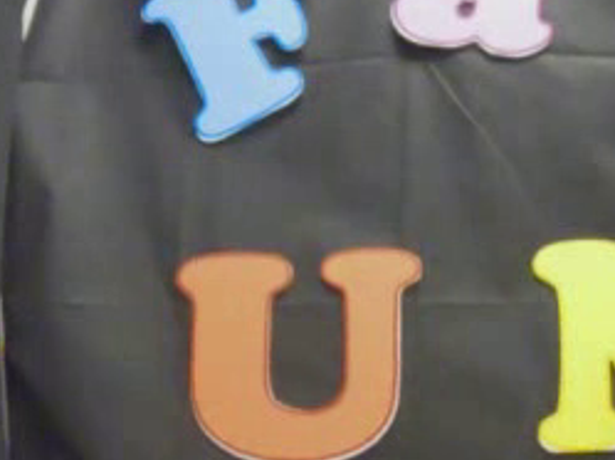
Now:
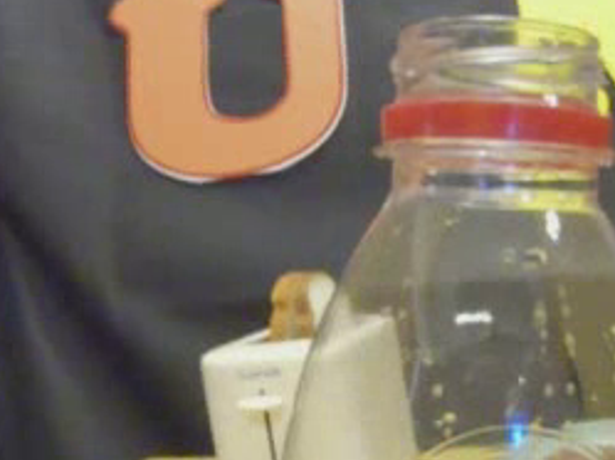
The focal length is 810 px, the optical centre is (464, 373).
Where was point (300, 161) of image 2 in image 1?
[352, 458]
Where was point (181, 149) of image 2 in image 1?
[241, 430]
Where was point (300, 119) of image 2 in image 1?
[354, 420]
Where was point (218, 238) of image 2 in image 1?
out of view
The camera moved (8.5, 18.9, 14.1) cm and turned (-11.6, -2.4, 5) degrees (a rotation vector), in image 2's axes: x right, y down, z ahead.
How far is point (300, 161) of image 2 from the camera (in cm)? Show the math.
Match in image 1: (352, 458)
Lens distortion: too large to triangulate
Estimated depth ≈ 86.6 cm
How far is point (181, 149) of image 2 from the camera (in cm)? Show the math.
Match in image 1: (241, 430)
Lens distortion: too large to triangulate
Estimated depth ≈ 87.3 cm
